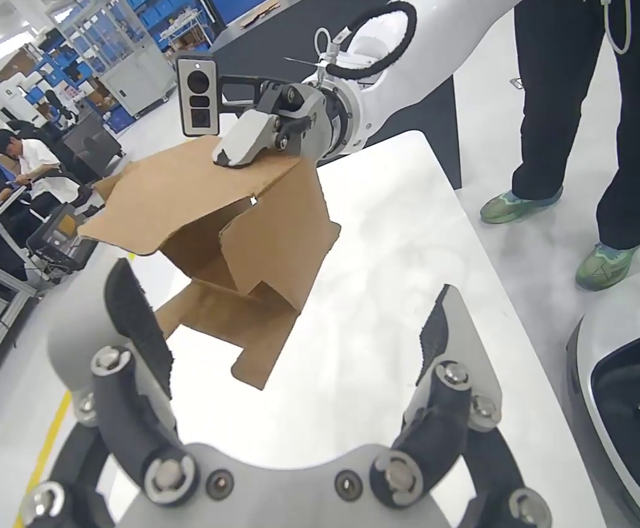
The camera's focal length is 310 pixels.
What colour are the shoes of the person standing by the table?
The shoes are green.
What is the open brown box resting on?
It is resting on a white tabletop.
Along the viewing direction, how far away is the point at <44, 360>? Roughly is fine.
~183 cm
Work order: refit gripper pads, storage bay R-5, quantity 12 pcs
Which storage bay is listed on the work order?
Bay R-5
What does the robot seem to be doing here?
It seems to be handling or folding a cardboard box with its grippers.
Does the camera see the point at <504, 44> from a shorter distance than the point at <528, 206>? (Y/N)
N
